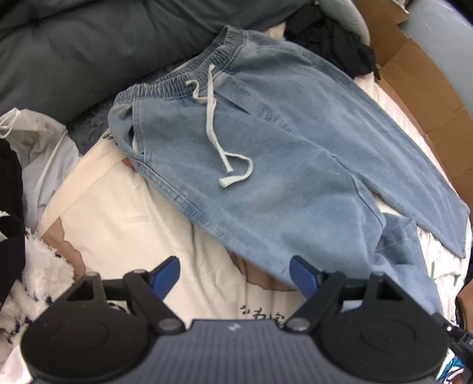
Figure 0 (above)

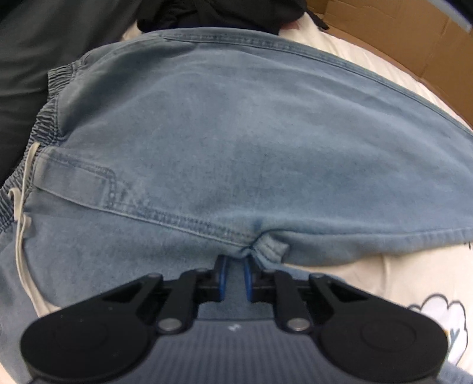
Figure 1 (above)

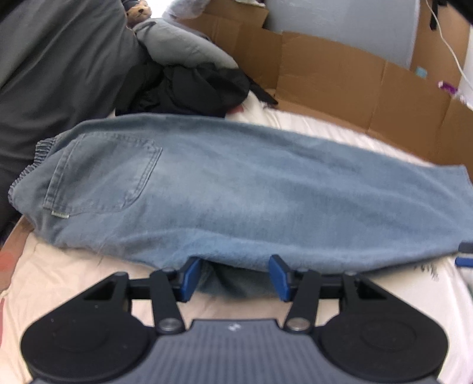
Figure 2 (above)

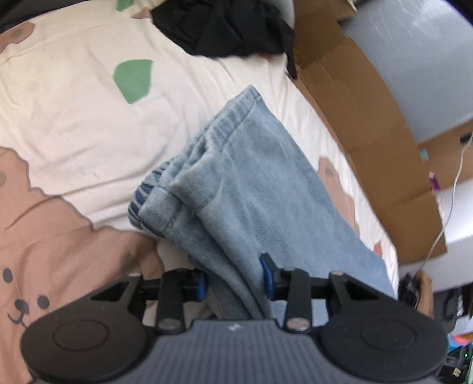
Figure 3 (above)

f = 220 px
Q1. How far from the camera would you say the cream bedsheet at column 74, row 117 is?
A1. 6 inches

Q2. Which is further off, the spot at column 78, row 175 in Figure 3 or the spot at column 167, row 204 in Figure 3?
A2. the spot at column 78, row 175 in Figure 3

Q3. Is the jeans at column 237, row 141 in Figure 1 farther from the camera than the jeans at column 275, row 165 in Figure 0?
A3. no

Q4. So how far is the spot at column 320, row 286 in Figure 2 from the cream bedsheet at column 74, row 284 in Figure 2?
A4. 10 inches

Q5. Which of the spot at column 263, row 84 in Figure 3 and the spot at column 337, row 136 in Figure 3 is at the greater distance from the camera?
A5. the spot at column 337, row 136 in Figure 3

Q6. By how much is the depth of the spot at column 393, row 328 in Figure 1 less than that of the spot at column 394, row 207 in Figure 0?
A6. 13 inches

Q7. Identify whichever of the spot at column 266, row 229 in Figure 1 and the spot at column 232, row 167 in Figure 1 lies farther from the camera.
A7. the spot at column 232, row 167 in Figure 1

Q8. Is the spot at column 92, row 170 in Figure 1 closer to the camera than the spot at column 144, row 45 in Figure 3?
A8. yes

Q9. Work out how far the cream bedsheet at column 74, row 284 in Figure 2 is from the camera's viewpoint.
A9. 8 inches

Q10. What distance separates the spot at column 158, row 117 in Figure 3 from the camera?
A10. 8 inches

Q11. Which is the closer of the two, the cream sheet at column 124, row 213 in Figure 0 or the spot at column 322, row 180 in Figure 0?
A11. the cream sheet at column 124, row 213 in Figure 0

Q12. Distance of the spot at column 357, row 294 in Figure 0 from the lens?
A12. 3 inches

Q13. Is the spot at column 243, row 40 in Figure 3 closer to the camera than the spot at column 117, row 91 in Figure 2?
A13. yes

